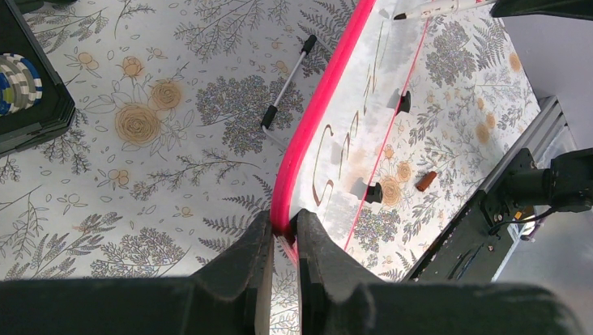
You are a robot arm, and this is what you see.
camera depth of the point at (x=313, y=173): 15 centimeters
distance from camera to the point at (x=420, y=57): 56 centimeters
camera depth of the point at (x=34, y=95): 24 centimeters
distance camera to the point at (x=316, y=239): 10 centimeters
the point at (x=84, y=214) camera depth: 29 centimeters
